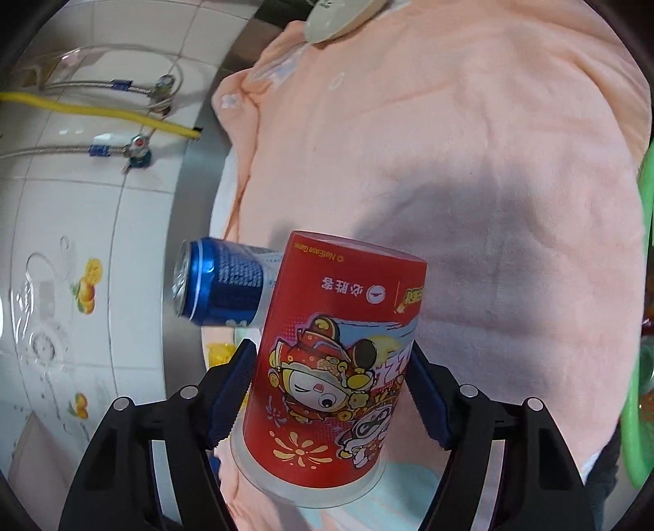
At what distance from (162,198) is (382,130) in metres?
0.392

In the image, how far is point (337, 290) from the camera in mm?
78

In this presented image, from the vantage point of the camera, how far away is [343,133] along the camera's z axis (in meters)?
0.200

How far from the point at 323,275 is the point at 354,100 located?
0.201 m

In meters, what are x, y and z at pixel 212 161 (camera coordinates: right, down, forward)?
(-0.208, -0.213, 0.392)

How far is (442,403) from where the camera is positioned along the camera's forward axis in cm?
6.9

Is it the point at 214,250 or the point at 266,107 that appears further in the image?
the point at 266,107

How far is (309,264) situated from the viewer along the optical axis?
0.082 m

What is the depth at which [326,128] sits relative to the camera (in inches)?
8.70

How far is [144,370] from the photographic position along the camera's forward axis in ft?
1.171

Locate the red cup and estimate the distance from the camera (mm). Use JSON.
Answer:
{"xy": [335, 364], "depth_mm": 78}

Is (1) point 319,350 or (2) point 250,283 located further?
(2) point 250,283

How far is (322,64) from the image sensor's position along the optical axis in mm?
238

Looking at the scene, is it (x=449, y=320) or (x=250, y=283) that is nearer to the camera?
(x=449, y=320)

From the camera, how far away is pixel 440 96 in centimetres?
12.4

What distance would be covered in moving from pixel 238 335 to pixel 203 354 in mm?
109

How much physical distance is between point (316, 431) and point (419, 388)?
42mm

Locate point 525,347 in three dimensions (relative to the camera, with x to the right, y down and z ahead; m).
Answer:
(0.094, 0.033, 0.088)
